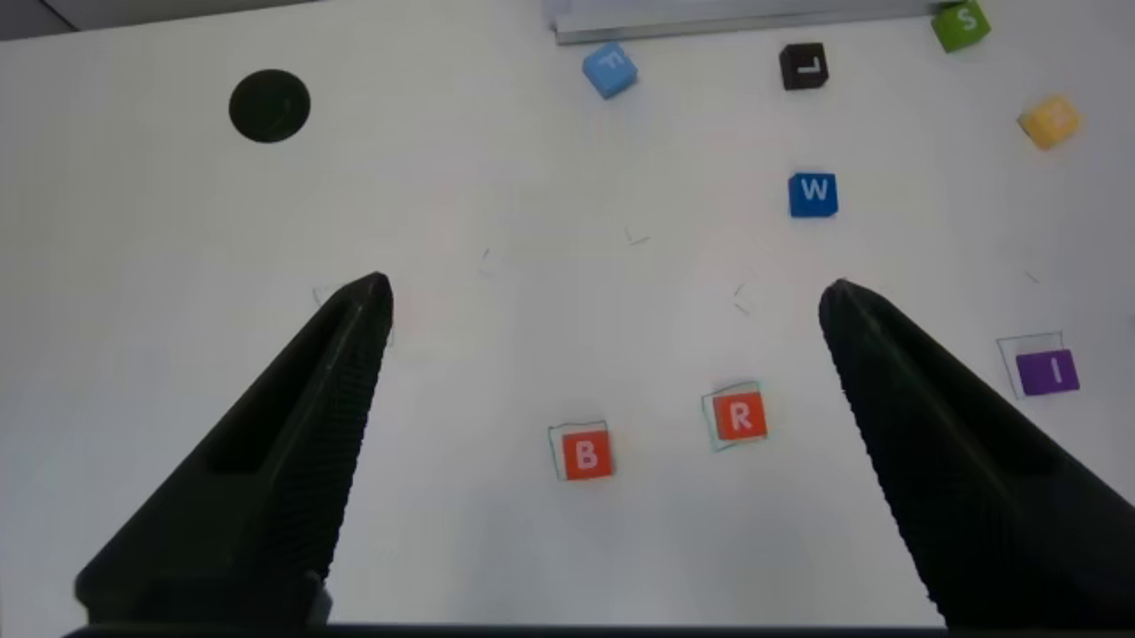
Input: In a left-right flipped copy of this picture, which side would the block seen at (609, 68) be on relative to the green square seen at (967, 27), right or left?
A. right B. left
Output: A
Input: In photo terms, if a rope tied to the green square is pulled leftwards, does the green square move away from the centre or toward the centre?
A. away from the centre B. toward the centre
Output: B
